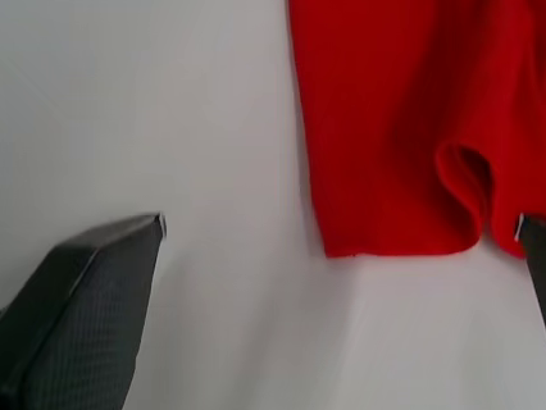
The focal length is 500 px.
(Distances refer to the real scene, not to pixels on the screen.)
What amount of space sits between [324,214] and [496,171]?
5.9cm

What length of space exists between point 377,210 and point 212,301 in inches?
2.13

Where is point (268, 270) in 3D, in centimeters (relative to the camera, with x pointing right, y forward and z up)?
(-0.1, 12.6, -1.6)

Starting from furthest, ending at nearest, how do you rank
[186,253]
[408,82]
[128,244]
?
[408,82] > [186,253] > [128,244]

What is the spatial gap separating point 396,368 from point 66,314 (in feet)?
0.314

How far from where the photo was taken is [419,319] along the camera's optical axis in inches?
5.52

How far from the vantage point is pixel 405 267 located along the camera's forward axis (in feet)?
0.470

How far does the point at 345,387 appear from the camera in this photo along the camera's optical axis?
12.6cm

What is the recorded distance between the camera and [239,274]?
0.401 feet

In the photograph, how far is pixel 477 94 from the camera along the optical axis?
157 millimetres

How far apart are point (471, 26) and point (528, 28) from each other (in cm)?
3.4

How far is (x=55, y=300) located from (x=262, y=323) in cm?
6.4

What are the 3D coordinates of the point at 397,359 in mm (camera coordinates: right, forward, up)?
(34, 134, -42)

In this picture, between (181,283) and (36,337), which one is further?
(181,283)

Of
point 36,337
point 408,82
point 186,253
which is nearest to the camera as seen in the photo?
point 36,337

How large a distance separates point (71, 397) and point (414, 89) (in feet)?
0.448

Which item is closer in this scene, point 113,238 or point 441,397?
point 113,238

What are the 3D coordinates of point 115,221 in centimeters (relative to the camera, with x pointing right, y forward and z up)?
(-3.2, 10.4, -0.3)

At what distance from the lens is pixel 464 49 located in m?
0.173

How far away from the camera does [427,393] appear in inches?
5.27

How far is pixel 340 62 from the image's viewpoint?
15.7cm

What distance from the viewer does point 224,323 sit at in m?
0.117

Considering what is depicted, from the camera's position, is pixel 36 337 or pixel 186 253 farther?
pixel 186 253
